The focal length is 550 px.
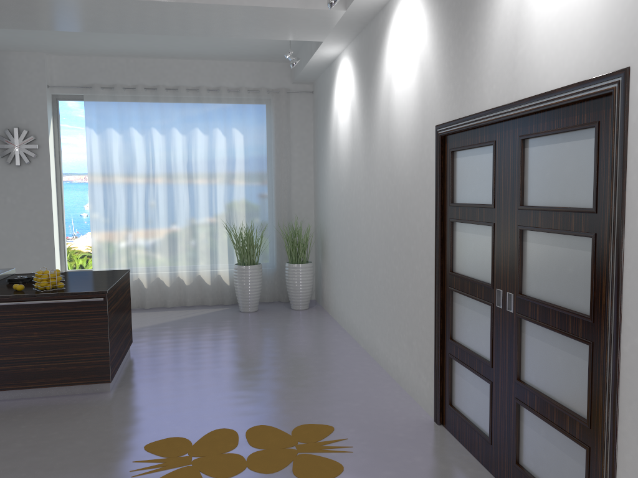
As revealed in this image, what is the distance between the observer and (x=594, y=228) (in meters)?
2.25

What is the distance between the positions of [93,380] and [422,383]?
8.62 feet

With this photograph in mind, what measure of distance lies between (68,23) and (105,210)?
304 centimetres

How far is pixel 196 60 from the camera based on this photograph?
7774mm

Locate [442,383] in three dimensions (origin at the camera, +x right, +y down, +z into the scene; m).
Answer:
(0.85, 0.99, 3.80)

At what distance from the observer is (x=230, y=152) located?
789cm

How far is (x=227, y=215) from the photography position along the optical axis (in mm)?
7915

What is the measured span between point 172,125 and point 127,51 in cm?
109

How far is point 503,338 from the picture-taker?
2986 millimetres

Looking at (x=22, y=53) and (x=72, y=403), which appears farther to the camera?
(x=22, y=53)

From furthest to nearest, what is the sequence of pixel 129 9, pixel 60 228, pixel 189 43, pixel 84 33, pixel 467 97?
pixel 60 228 > pixel 189 43 > pixel 84 33 > pixel 129 9 > pixel 467 97

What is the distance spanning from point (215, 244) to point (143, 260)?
101 cm

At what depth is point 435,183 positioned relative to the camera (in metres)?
3.75

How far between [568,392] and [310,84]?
255 inches

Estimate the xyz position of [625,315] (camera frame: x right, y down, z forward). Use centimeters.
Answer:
(114, 28, 206)

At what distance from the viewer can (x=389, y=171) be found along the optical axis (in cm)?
474

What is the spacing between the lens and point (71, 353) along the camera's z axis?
4433 millimetres

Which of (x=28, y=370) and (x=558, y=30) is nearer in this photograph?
(x=558, y=30)

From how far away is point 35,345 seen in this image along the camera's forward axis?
437cm

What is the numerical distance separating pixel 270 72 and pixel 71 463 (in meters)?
6.03

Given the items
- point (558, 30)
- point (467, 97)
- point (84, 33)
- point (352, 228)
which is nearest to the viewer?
point (558, 30)

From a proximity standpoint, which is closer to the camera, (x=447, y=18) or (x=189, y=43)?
(x=447, y=18)

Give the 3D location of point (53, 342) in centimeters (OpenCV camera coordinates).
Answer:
(-211, 82, 440)
